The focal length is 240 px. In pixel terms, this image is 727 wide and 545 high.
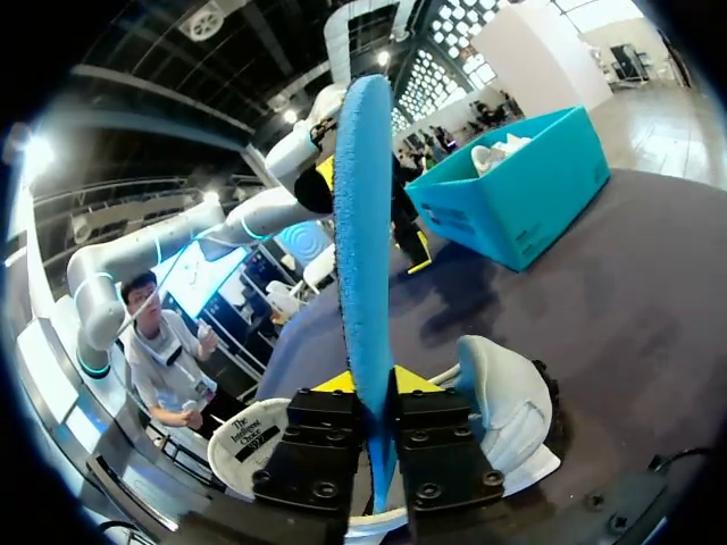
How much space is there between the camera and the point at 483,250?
1.176 feet

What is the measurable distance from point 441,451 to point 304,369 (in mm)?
490

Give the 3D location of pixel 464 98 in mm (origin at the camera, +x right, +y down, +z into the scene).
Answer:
(2496, -5348, 5244)

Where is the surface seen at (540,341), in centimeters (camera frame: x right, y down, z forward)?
(15.7, 6.1, 19.0)

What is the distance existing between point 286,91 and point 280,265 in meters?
4.752

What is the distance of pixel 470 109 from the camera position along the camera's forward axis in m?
5.384

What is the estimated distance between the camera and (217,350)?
2.244 metres

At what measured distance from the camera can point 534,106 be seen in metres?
3.571

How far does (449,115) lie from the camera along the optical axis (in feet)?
18.580

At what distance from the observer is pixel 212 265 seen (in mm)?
1758

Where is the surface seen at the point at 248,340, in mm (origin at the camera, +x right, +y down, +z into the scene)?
(-1684, 781, 2673)

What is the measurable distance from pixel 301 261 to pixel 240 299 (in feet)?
3.774

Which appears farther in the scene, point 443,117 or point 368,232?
point 443,117

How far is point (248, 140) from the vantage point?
5213 mm

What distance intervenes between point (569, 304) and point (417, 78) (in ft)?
26.973

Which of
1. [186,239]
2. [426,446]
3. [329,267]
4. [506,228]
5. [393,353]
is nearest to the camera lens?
[426,446]

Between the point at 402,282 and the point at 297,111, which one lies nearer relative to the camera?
the point at 402,282

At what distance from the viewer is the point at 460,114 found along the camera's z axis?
218.85 inches

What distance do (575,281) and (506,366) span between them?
7.71 inches

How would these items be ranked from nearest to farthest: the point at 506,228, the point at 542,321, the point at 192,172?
the point at 542,321 → the point at 506,228 → the point at 192,172

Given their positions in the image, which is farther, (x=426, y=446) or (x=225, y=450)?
(x=225, y=450)

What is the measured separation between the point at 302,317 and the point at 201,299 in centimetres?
175.6

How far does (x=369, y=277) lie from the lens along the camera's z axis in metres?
0.071
